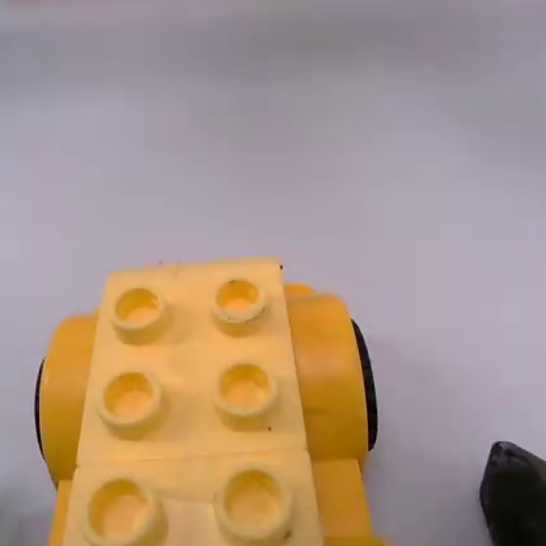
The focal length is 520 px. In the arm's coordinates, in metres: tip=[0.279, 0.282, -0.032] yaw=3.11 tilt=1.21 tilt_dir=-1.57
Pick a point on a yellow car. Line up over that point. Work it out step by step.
Yellow car: at (190, 419)
Spot straight below the gripper: (233, 475)
Offset right in the image ≈ -0.004 m
Offset up in the image ≈ -0.005 m, after correcting for the viewing angle (in raw pixels, the point is above the landing spot)
Image right, in the arm's axes = (cos(yaw), sin(yaw)) = (cos(3.11), sin(3.11)) = (-1.000, 0.032)
Image up, in the arm's axes = (-sin(yaw), cos(yaw)) = (-0.032, -1.000)
Move = offset right × image right + offset up × image up = -0.004 × (-1.000, 0.032) + (-0.005) × (-0.032, -1.000) = (0.004, 0.005) m
Goal = tip + move = (0.279, 0.282) + (0.004, 0.005) = (0.283, 0.287) m
Distance to move = √(0.004² + 0.005²) = 0.006 m
Lined up to begin with (within 0.02 m)? 0.006 < 0.02, so yes
